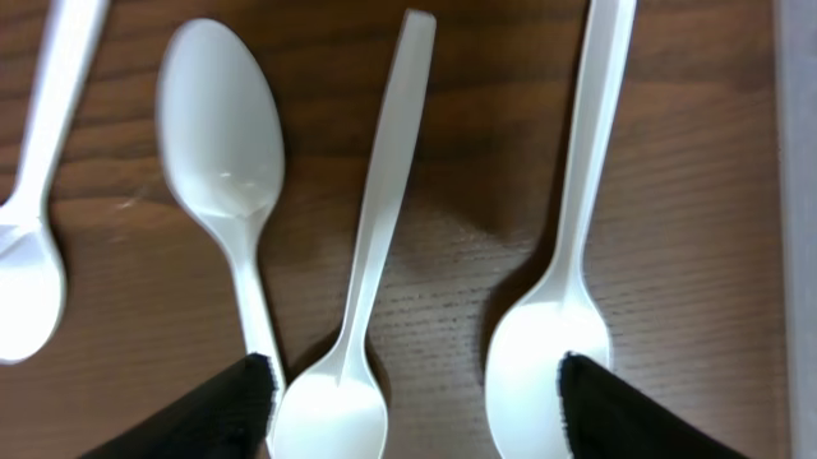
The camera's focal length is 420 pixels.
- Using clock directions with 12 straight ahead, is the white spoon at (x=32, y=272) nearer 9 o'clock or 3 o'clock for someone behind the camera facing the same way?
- 9 o'clock.
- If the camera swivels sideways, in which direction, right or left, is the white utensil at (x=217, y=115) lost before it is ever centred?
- Right.
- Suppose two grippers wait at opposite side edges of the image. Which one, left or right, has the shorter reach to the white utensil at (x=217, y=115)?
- Left.
